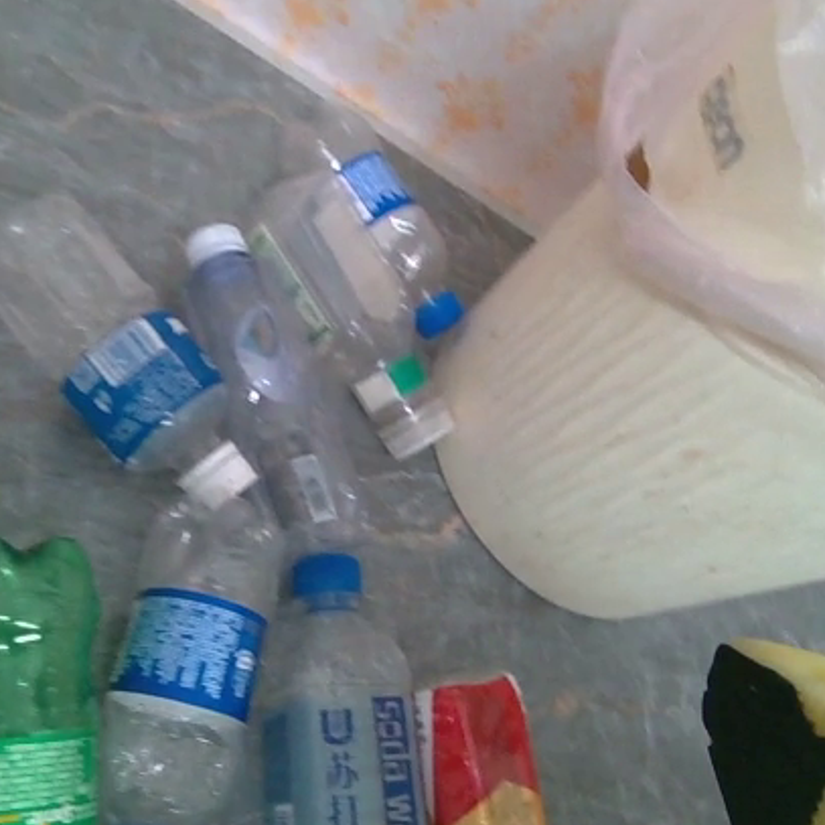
Prompt: Which way across the photo must the blue cap seen at (325, 572) be dragged so that it reaches the green bottle seen at (7, 803)? Answer right or left.
Response: left

Prompt: Should the gripper move down or up in the image if it needs to close in on the green bottle seen at (7, 803)?
Response: down

Prompt: To get the blue cap seen at (325, 572) onto the green bottle seen at (7, 803), is the required image direction down or up?
Response: down

Prompt: Can you tell me whether moving the gripper 50 cm forward would bring its fingertips beyond the blue cap seen at (325, 572)?
Response: yes

